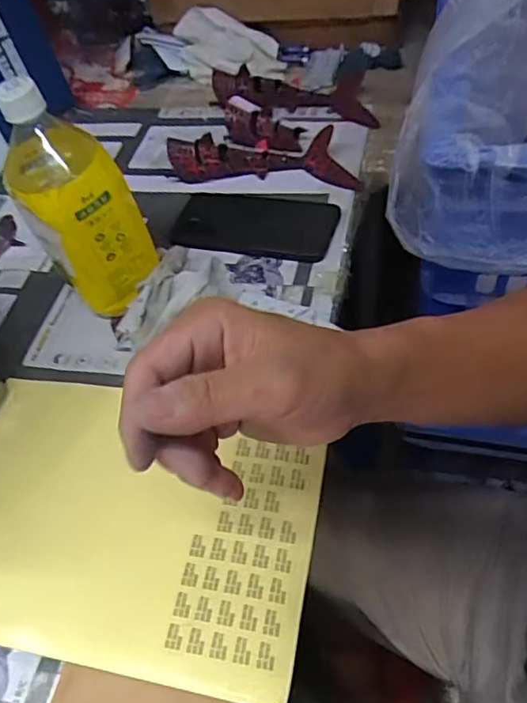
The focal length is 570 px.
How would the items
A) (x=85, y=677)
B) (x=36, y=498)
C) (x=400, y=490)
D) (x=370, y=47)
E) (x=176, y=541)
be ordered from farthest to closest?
(x=370, y=47), (x=400, y=490), (x=36, y=498), (x=176, y=541), (x=85, y=677)

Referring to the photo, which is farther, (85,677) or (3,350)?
(3,350)

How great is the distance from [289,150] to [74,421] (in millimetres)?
390

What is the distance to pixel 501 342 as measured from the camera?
1.124 ft

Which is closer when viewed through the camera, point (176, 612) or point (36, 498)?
point (176, 612)

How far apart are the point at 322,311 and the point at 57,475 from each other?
0.26 meters

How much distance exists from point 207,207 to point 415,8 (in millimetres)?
403

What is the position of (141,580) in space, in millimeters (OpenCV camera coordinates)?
(-83, 156, 377)

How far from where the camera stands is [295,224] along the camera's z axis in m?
0.59

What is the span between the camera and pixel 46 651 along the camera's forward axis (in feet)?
1.17

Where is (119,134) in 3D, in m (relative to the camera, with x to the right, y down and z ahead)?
(-0.184, -0.276, 0.745)

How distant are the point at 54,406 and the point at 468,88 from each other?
0.45 m

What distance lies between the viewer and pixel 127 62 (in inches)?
33.41

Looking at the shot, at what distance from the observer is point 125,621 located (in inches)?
14.21

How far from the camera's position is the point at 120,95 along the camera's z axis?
0.80 m

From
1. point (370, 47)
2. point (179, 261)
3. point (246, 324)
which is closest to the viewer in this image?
point (246, 324)

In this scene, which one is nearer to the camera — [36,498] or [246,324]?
[246,324]

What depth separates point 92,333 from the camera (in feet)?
1.74

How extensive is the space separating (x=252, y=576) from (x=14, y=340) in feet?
1.08

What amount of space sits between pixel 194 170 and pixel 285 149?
104 millimetres

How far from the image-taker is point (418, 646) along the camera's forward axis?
0.55 metres

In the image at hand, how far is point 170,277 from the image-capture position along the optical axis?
49.2 cm

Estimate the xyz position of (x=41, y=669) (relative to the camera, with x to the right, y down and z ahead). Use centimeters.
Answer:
(-14.3, 20.5, 35.1)
